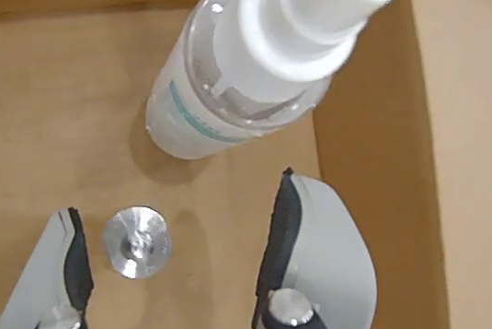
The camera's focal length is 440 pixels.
> Tell me the distance between the white cap located at x=255, y=64 and the small silver disc located at x=136, y=242. In inches, please. Tell me briefly.
Approximately 4.8 inches.
> Width across the small silver disc located at x=136, y=242, please. In inches, please. Tell me briefly.
I'd put it at 1.1 inches.
> Which is further into the scene, the small silver disc located at x=136, y=242 or the white cap located at x=255, y=64? Tell me briefly.
The small silver disc is more distant.
